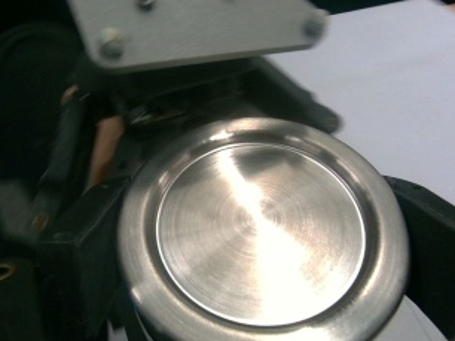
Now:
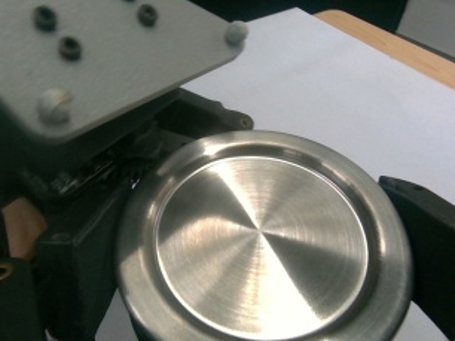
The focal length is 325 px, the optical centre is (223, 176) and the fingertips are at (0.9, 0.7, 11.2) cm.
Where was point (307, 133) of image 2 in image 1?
[404, 132]
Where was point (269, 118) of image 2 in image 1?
[366, 113]
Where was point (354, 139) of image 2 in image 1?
out of view
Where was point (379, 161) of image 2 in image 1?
out of view
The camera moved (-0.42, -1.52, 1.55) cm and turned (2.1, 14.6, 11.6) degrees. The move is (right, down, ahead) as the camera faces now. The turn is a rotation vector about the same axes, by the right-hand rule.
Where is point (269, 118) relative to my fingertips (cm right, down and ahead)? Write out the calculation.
In image 1: (366, 113)
Lens distortion: small
Corrected for the turn = (366, 113) rotated by (-2.1, -14.6, -11.6) degrees = (262, 112)
Disparity in x = 262 - 269 = -7 px, too small to triangulate
Depth by eye: about 35.9 cm
Right of the camera = (x - centre x) * depth / focal length = (269 - 223) * 35.9 / 325 = 5.1 cm
Down from the camera = (y - centre y) * depth / focal length = (118 - 176) * 35.9 / 325 = -6.4 cm
From the fingertips = (right, down, depth) - fingertips = (5.1, -6.4, 35.9) - (0.9, 0.7, 11.2) = (4.2, -7.1, 24.7) cm
Is that point where the fingertips would close? no
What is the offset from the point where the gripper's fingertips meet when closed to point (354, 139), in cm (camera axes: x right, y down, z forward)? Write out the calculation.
In image 1: out of view, so can't triangulate
Depth by eye: about 33.7 cm
Right of the camera = (x - centre x) * depth / focal length = (354 - 223) * 33.7 / 325 = 13.6 cm
Down from the camera = (y - centre y) * depth / focal length = (139 - 176) * 33.7 / 325 = -3.8 cm
From the fingertips = (right, down, depth) - fingertips = (13.6, -3.8, 33.7) - (0.9, 0.7, 11.2) = (12.7, -4.5, 22.5) cm
Is that point where the fingertips would close? no
